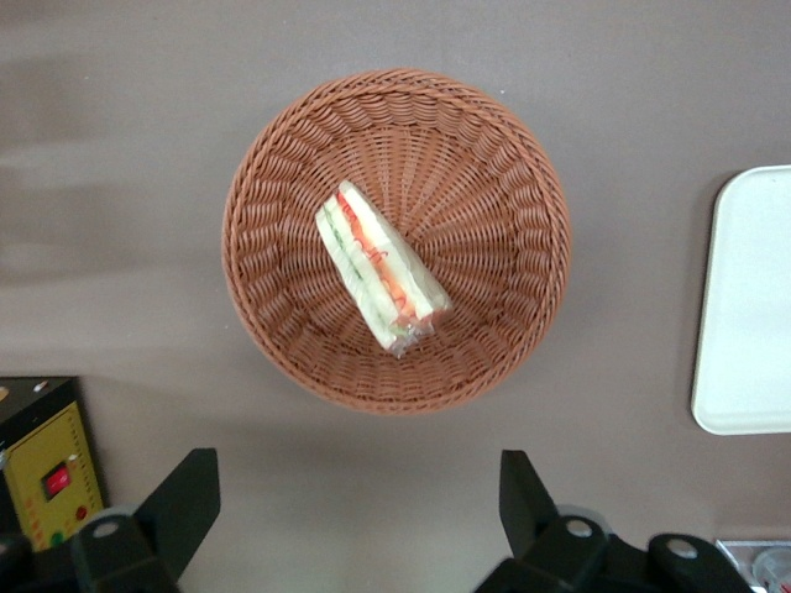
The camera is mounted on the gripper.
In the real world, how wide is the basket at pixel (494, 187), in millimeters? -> 287
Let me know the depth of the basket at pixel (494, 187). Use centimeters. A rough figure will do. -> 42
